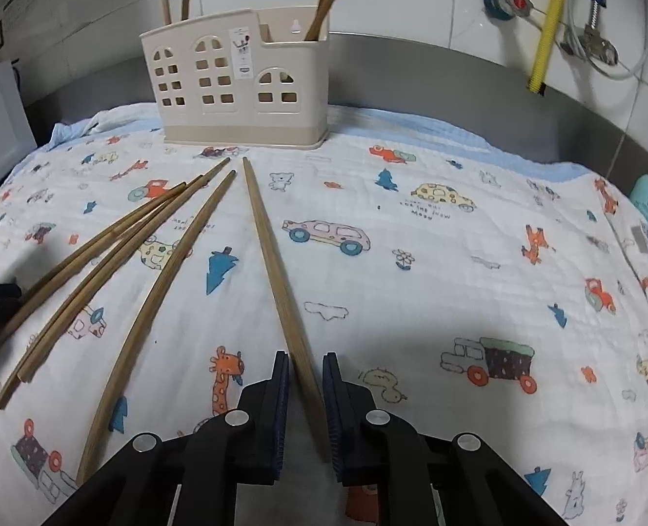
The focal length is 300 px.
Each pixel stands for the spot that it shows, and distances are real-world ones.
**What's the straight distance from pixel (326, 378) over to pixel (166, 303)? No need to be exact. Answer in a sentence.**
Going straight from pixel (326, 378) to pixel (166, 303) covers 10 centimetres.

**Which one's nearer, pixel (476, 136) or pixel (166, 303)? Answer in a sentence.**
Pixel (476, 136) and pixel (166, 303) differ in depth, and the closer of them is pixel (166, 303).

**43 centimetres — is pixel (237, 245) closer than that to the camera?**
yep

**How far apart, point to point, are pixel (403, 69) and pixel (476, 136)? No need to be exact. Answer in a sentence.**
The estimated distance from pixel (476, 136) to pixel (403, 69) is 13 centimetres.

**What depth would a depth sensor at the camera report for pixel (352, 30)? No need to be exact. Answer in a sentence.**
Pixel (352, 30) has a depth from the camera of 30 centimetres.

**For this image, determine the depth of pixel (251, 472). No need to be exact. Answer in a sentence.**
Judging by eye, pixel (251, 472) is 6 centimetres from the camera.

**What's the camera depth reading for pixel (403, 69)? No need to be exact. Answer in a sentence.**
The distance between the camera and pixel (403, 69) comes out to 30 centimetres.

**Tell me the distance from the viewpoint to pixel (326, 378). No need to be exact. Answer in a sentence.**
Along the camera's viewing axis, pixel (326, 378) is 11 centimetres out.

